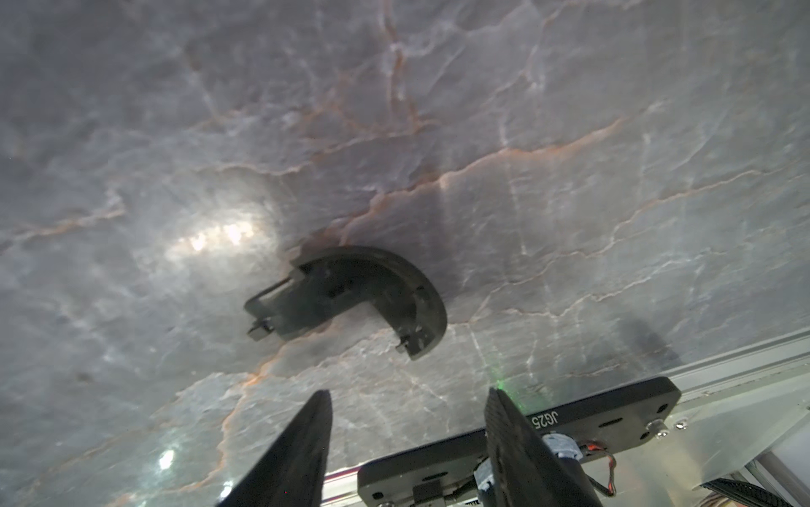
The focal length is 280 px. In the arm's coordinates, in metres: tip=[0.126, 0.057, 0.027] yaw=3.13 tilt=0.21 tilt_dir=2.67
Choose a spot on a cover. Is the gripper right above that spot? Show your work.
Cover: at (360, 290)
Going straight down, the gripper lands at: (400, 359)
Gap right in the picture: about -0.012 m
Gap up in the picture: about 0.035 m
Picture right, in the arm's axes = (cos(yaw), sin(yaw)) = (cos(3.13), sin(3.13)) = (-1.000, 0.012)
Picture up, in the arm's axes = (-sin(yaw), cos(yaw)) = (-0.012, -1.000)
Move = gap right * picture right + gap up * picture up = -0.012 * (-1.000, 0.012) + 0.035 * (-0.012, -1.000) = (0.012, -0.035) m
Goal = tip + move = (0.126, 0.057) + (0.012, -0.035) = (0.138, 0.022) m
Length of the move = sqrt(0.012^2 + (-0.035)^2) = 0.037 m
Lined up (within 0.02 m)? 0.037 >= 0.02, so no
